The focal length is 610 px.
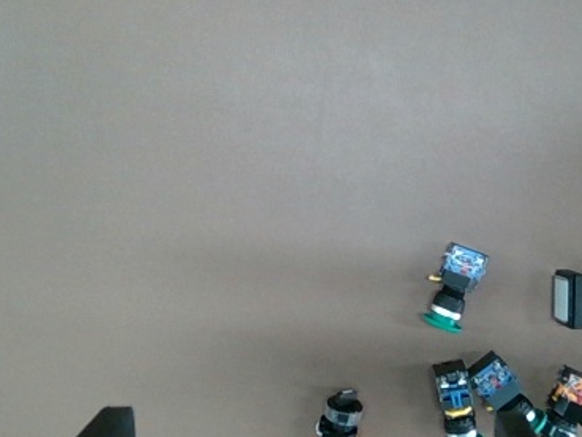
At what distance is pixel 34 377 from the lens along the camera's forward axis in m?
0.636

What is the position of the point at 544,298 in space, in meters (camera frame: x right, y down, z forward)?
(0.241, 0.076, 0.560)

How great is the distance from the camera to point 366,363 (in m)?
0.589

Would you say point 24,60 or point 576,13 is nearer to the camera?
point 576,13

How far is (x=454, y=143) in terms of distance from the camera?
559mm

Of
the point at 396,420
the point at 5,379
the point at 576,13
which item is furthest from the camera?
the point at 5,379

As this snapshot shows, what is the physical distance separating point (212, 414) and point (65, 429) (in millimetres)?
148

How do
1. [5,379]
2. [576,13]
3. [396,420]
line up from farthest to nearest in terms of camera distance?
[5,379], [396,420], [576,13]

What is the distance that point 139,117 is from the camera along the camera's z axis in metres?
0.597

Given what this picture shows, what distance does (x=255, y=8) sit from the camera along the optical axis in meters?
0.573

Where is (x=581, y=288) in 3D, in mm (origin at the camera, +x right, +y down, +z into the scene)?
(260, 63, 523)

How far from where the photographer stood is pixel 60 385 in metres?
0.633

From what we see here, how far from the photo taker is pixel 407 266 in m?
0.576

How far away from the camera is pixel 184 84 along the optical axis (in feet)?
1.931

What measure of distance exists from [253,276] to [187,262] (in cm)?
6.5

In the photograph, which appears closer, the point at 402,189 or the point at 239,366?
the point at 402,189

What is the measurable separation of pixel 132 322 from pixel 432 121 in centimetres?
34.8

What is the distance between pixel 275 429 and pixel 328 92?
1.081 feet

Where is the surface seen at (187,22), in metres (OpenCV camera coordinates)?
(-0.096, -0.183, 0.583)

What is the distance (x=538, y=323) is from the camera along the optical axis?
0.563m

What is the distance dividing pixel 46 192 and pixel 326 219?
0.889ft

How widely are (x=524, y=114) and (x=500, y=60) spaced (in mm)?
55

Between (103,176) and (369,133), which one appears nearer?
(369,133)
